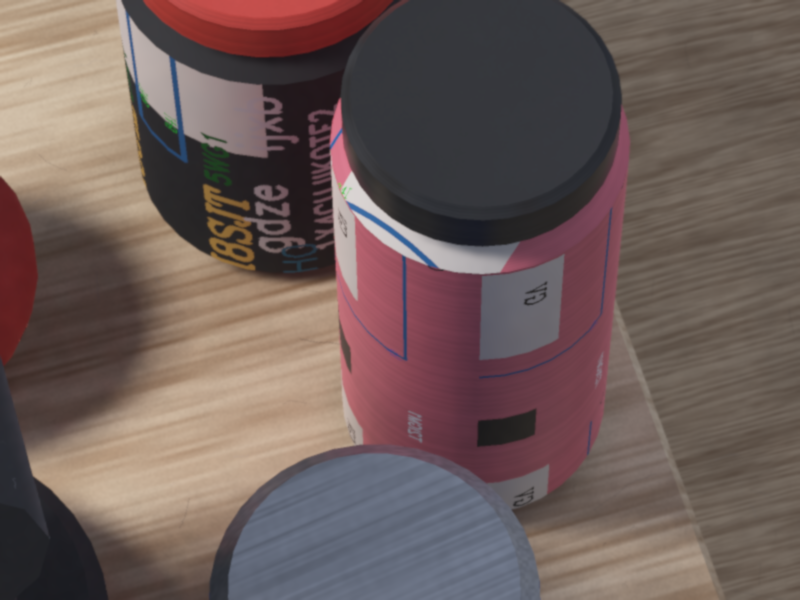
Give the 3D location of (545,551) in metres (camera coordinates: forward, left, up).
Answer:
(0.825, -0.034, -0.060)

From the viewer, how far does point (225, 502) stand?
832mm

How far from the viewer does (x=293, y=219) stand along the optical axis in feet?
2.727

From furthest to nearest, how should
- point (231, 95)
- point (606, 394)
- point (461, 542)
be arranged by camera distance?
point (606, 394), point (231, 95), point (461, 542)

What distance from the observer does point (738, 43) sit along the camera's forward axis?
1793 mm

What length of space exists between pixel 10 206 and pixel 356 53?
0.128 m

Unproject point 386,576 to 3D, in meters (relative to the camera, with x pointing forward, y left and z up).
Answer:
(0.690, 0.003, -0.055)

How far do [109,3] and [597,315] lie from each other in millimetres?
196

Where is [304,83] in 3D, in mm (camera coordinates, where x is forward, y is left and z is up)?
(778, 21, 48)

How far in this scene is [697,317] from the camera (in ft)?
5.635

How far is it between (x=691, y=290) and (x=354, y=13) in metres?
0.971

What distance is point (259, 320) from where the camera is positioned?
855mm

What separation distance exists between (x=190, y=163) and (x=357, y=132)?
0.116m

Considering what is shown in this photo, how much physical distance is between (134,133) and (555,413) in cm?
15.3

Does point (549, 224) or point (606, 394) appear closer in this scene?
point (549, 224)

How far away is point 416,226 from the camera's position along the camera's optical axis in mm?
713

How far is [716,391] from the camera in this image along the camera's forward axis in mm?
1698

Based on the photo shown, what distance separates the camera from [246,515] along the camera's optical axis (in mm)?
698

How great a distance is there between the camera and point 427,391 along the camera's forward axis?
771 millimetres

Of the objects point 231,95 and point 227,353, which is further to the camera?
point 227,353

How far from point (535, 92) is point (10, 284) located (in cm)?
15.5

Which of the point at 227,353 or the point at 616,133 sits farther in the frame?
the point at 227,353

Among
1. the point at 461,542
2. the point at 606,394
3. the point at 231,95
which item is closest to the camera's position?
the point at 461,542
